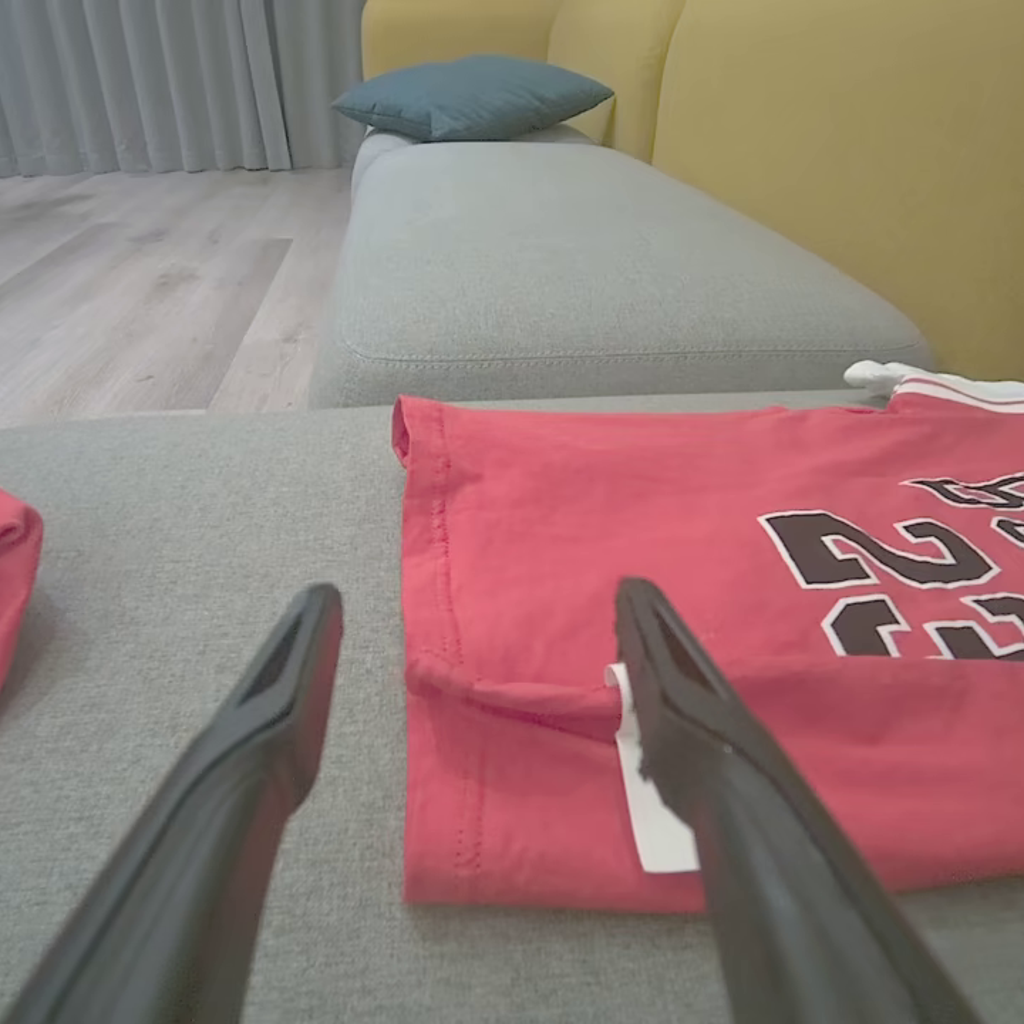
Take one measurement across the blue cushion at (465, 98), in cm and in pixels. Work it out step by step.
True span ≈ 64.7 cm
Edges: (334, 101), (612, 95)
Span in the image = √((612 - 334)² + (101 - 95)²) = 278 px
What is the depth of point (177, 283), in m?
1.810
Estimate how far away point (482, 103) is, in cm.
143.6
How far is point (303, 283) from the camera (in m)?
1.834
